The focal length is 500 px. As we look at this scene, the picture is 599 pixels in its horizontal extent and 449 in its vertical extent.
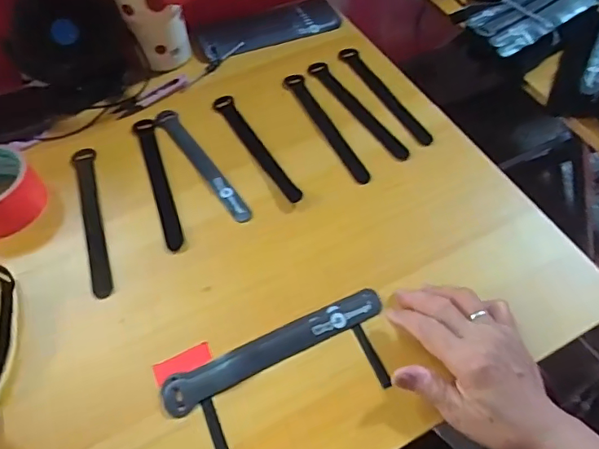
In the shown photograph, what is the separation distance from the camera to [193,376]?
1.411 ft

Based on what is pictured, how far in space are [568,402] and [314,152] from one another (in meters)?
0.68

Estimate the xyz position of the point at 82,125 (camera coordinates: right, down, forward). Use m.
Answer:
(-0.264, -0.122, 0.609)

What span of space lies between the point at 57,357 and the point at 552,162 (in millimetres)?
1154

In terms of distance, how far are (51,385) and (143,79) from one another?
0.38 m

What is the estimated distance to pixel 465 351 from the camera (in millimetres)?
375

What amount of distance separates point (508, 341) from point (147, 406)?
0.29 meters

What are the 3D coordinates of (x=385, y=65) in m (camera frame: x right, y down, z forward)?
(0.113, -0.210, 0.636)

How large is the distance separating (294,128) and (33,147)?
1.000 feet

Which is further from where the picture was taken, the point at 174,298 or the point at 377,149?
the point at 377,149

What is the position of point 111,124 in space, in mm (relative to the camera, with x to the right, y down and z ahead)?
(-231, -124, 612)

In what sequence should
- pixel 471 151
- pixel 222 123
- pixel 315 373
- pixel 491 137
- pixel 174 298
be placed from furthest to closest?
pixel 491 137 > pixel 222 123 > pixel 471 151 > pixel 174 298 > pixel 315 373

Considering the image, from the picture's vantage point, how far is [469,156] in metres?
0.54

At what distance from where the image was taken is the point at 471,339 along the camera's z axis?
15.13 inches

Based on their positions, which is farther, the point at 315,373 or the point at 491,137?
the point at 491,137

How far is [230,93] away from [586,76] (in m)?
0.44

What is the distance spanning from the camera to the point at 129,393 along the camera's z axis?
42.6 cm

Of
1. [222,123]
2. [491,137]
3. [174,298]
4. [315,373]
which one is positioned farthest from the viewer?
[491,137]

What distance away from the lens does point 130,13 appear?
1.929 feet

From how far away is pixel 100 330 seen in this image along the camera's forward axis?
45.9 cm

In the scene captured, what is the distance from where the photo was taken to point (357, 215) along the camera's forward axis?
0.52 m

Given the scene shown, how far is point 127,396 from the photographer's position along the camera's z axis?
42.5 cm

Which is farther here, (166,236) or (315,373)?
(166,236)
